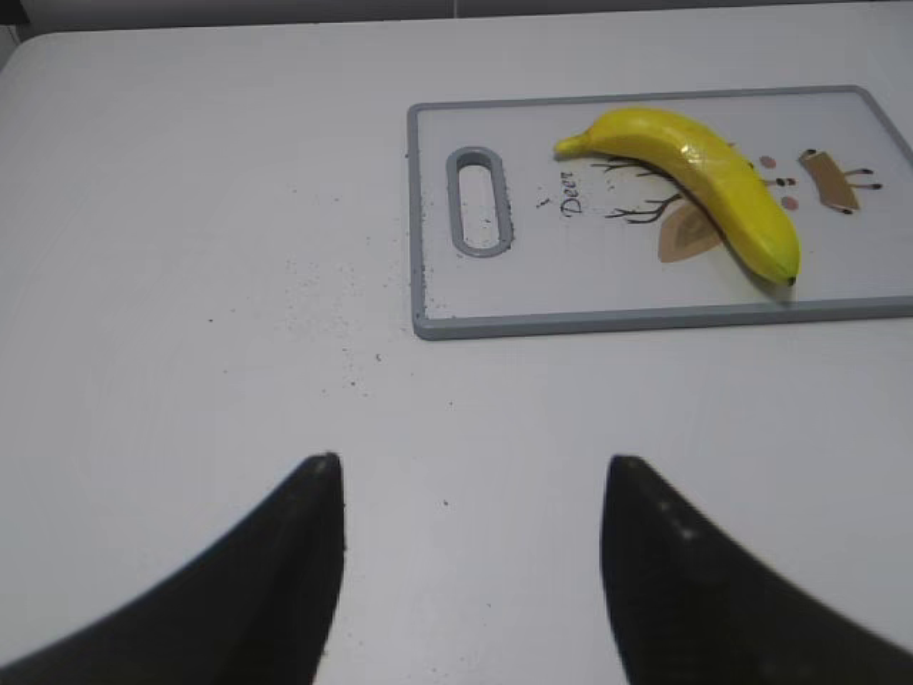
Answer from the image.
(1) left or right to line up w/ the banana @ <671, 141>? Tell me briefly.
Solution: That's right.
(2) Does reaching the cutting board @ <591, 243> mean moving the hand left or right? Tell me briefly.
Solution: I'm going with right.
(3) From what the wrist cam shows, up or down to be dead-on the banana @ <671, 141>? Tell me briefly.
Solution: Up, in the image.
